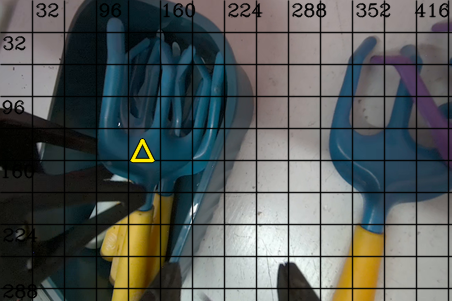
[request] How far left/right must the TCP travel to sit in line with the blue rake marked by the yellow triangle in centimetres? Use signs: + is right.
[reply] -6.9
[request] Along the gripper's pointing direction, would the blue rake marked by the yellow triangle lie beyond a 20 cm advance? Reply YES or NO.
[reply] NO
